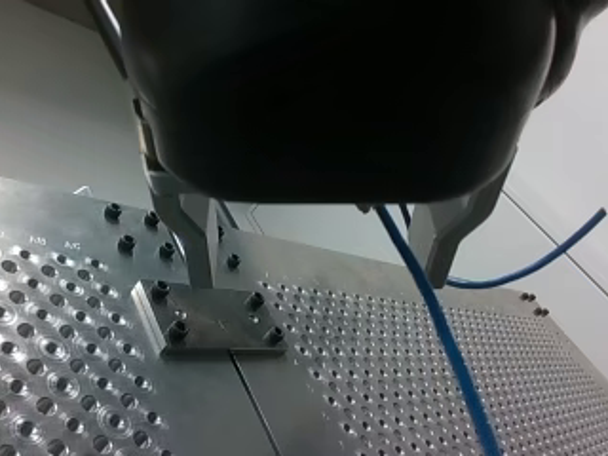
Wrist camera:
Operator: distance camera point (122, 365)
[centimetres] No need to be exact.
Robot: Its depth is about 28 cm.
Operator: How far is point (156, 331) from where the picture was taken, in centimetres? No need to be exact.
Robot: I'd estimate 31 cm.
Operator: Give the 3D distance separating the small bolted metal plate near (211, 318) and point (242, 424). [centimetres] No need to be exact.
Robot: Around 7 cm, point to point.
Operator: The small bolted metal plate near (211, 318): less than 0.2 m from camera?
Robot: No.
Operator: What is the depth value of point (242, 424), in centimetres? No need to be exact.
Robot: I'd estimate 30 cm.
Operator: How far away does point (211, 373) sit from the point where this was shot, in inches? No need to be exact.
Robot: Around 13 in.
